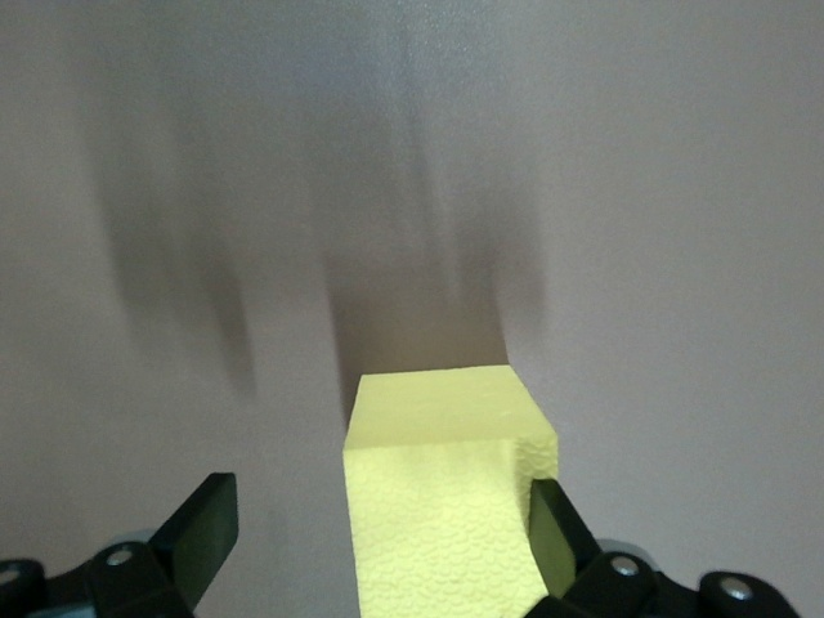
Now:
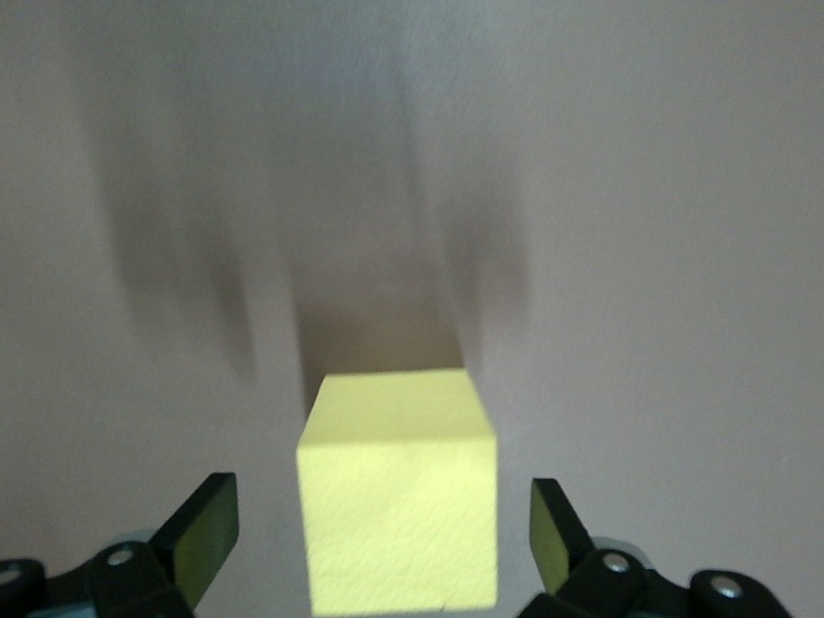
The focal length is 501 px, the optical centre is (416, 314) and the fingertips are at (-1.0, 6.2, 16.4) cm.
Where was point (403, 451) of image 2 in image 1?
[456, 451]
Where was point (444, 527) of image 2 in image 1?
[502, 531]
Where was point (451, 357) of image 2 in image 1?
[491, 354]
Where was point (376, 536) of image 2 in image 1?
[430, 542]
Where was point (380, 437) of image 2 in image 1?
[431, 437]
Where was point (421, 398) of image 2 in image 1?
[467, 396]
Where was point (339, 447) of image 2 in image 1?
[387, 449]
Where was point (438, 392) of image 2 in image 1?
[486, 389]
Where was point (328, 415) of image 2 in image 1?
[372, 415]
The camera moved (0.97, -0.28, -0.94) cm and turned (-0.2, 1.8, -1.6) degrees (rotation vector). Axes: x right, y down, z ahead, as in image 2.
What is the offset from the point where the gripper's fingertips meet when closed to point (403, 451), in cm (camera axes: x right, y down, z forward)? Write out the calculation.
Match in image 1: (456, 451)
Lens distortion: small
Without the rotation = (456, 451) rotated by (0.2, -1.8, 1.6) degrees = (436, 450)
Parallax in x = 436 - 403 = 33 px
Pixels from centre = 436 - 416 = 20 px
Depth = (focal length * move right - pixels from centre * move ahead) / parallax = (501 * 0.97 - 20 * (-0.94)) / 33 = (485.97 - (-18.8)) / 33 = 504.77 / 33 = 15.3 cm
Right of the camera = (x - centre x) * depth / focal length = (403 - 416) * 15.3 / 501 = -0.4 cm
Down from the camera = (y - centre y) * depth / focal length = (451 - 314) * 15.3 / 501 = 4.2 cm
From the fingertips = (right, down, depth) - fingertips = (-0.4, 4.2, 15.3) - (-1.0, 6.2, 16.4) = (0.6, -2.0, -1.1) cm
Would closing now pinch that exact spot? no
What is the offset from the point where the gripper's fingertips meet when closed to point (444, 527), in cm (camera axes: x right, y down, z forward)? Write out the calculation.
Match in image 1: (502, 531)
Lens distortion: small
Without the rotation = (502, 531) rotated by (0.2, -1.8, 1.6) degrees = (480, 530)
Parallax in x = 480 - 444 = 36 px
Pixels from centre = 480 - 416 = 64 px
Depth = (focal length * move right - pixels from centre * move ahead) / parallax = (501 * 0.97 - 64 * (-0.94)) / 36 = (485.97 - (-60.16)) / 36 = 546.13 / 36 = 15.2 cm
Right of the camera = (x - centre x) * depth / focal length = (444 - 416) * 15.2 / 501 = 0.8 cm
Down from the camera = (y - centre y) * depth / focal length = (527 - 314) * 15.2 / 501 = 6.5 cm
From the fingertips = (right, down, depth) - fingertips = (0.8, 6.5, 15.2) - (-1.0, 6.2, 16.4) = (1.8, 0.3, -1.2) cm
Would closing now pinch that exact spot? yes
